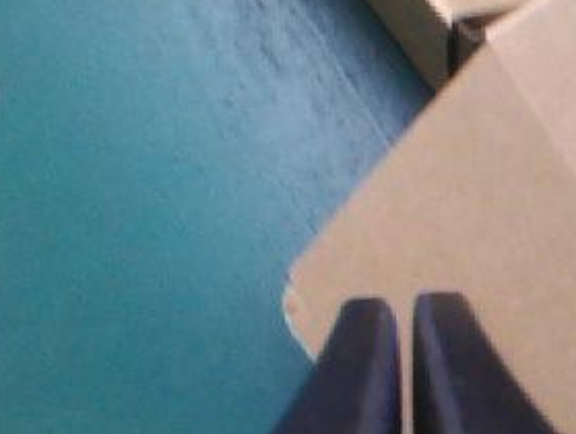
Prompt: Which of the spot at pixel (494, 428) and the spot at pixel (327, 50) is at the greater distance from the camera?
Response: the spot at pixel (327, 50)

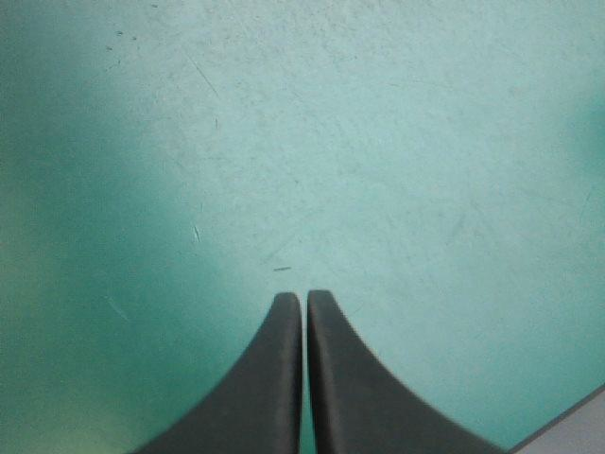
Prompt: Which of the spot at pixel (239, 371) and the spot at pixel (385, 51) is at the greater distance from the camera?
Response: the spot at pixel (385, 51)

